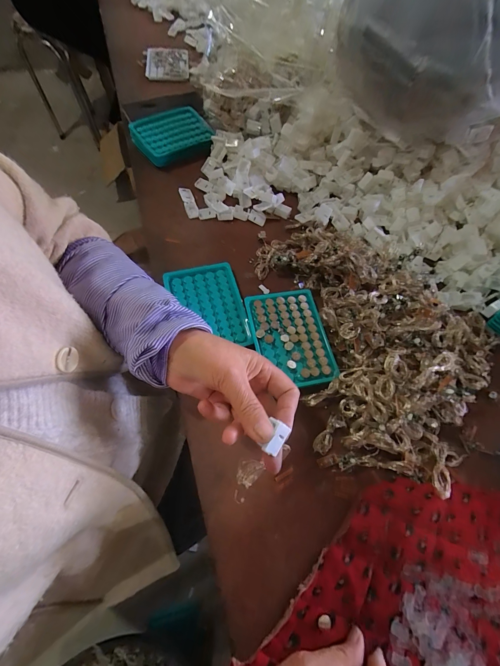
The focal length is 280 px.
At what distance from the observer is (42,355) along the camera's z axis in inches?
8.66

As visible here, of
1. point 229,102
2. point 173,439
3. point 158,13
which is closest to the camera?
point 173,439

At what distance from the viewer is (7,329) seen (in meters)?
0.20

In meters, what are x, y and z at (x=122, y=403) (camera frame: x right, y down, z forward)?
(-0.147, 0.081, 0.319)

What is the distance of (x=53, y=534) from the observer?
0.657 feet

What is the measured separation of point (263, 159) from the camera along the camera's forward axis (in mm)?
479

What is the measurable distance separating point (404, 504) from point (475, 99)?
1.679 ft

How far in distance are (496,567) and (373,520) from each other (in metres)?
0.13

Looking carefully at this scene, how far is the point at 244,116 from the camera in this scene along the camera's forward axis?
49.1cm

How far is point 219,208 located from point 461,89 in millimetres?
357

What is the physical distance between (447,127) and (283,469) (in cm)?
53.5

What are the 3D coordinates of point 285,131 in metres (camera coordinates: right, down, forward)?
(0.063, -0.359, 0.491)

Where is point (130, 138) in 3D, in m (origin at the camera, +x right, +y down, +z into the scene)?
(-0.226, -0.369, 0.523)

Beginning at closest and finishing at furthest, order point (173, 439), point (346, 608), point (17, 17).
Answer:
point (346, 608), point (173, 439), point (17, 17)

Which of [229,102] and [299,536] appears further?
[229,102]

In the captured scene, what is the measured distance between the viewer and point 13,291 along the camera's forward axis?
205mm

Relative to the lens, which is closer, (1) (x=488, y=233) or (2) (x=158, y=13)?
(1) (x=488, y=233)

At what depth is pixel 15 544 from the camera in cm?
17.7

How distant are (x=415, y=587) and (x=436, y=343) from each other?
0.25 m

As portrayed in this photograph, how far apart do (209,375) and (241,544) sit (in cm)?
17.5

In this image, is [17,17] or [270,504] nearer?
[270,504]

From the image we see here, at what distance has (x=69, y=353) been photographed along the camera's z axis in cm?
24.3

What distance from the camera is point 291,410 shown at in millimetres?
256
